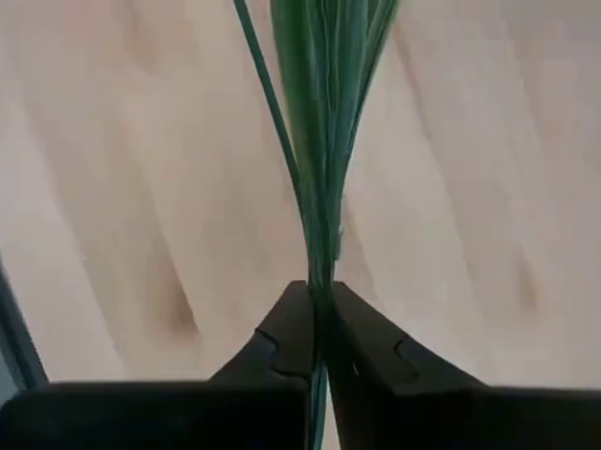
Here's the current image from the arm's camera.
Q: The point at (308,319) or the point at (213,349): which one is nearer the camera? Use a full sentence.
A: Checking the point at (308,319) against the point at (213,349), the one with less depth is the point at (308,319).
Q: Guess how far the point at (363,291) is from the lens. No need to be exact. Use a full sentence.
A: From the lens, the point at (363,291) is about 20 cm away.
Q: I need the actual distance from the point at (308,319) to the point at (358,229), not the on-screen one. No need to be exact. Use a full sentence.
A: The distance from the point at (308,319) to the point at (358,229) is 12 cm.
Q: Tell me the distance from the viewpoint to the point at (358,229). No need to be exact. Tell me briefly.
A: The camera depth at the point at (358,229) is 20 cm.
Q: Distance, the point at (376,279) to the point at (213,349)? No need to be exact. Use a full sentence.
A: The vector from the point at (376,279) to the point at (213,349) has a length of 9 cm.
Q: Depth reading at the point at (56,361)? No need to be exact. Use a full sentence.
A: In camera coordinates, the point at (56,361) has a depth of 21 cm.
